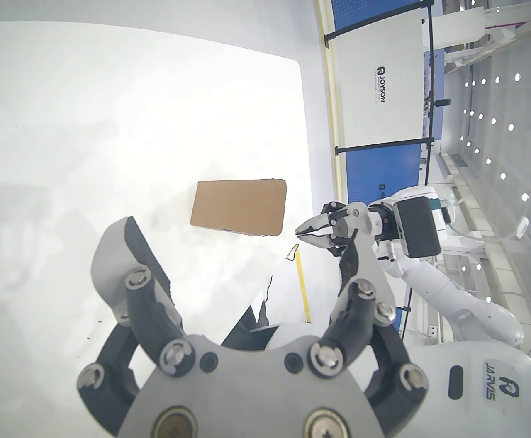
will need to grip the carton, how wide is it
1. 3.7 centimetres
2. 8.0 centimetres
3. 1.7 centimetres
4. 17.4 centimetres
2

